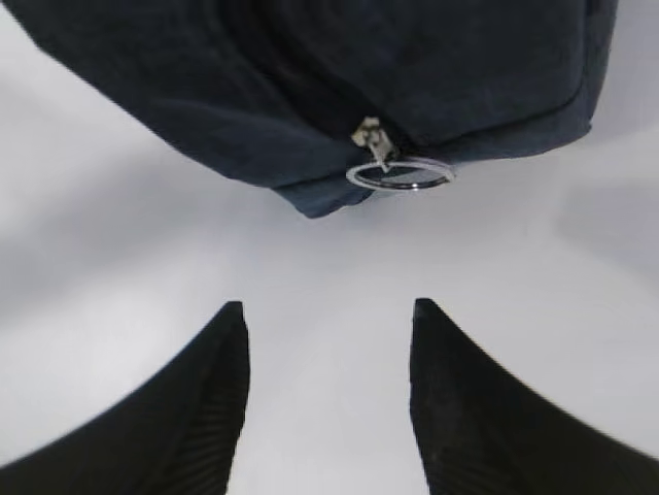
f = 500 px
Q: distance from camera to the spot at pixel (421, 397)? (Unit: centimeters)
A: 10.6
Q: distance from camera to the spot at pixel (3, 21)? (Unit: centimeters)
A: 31.6
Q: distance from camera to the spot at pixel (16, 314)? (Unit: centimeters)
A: 30.6
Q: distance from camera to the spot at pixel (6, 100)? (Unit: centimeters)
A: 31.4
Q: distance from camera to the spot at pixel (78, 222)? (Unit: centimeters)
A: 29.9
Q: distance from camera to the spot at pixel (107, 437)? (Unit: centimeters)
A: 6.8
